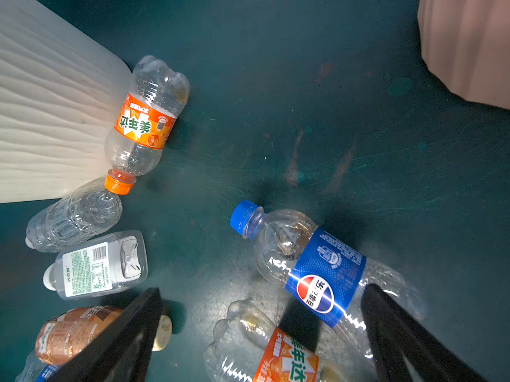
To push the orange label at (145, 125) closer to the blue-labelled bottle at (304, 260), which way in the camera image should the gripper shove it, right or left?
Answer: right
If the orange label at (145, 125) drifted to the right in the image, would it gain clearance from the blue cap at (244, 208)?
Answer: no
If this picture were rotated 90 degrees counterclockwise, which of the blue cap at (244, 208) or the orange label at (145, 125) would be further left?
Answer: the orange label
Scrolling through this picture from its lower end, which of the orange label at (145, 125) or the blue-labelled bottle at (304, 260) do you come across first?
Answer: the blue-labelled bottle
